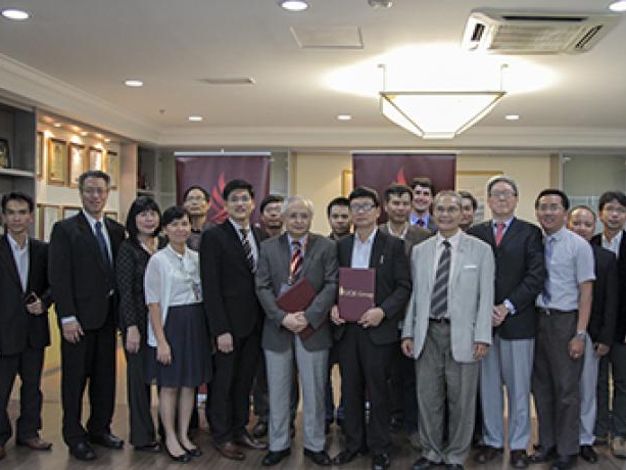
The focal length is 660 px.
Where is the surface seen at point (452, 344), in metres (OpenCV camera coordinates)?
(0.77, 0.61, 3.61)

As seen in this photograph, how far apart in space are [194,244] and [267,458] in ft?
5.02

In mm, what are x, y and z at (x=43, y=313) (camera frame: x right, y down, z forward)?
(-1674, 486, 4146)

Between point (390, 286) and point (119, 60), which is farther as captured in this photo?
point (119, 60)

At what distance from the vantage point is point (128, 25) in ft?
14.6

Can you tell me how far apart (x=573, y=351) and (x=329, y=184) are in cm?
606

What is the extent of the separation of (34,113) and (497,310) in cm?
475

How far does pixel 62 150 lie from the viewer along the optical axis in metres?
7.26

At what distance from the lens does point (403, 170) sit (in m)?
8.04

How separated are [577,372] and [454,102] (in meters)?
2.81

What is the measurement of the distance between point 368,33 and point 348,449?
2739 millimetres

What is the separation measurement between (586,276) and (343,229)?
1.58 metres

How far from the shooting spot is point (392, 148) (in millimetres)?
8882

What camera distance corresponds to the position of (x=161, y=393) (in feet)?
13.2

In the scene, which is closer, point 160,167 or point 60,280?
point 60,280

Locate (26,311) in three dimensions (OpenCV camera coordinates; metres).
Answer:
(-1.75, 0.47, 4.08)

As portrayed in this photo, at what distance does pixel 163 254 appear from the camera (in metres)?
3.93

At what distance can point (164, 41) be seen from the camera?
4797mm

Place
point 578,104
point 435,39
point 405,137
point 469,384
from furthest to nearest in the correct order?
1. point 405,137
2. point 578,104
3. point 435,39
4. point 469,384

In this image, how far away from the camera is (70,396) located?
4093mm

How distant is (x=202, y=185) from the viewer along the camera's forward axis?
7.83m

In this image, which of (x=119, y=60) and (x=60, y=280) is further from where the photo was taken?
(x=119, y=60)

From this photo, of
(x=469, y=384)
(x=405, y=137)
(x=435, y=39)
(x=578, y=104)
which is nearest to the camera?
(x=469, y=384)
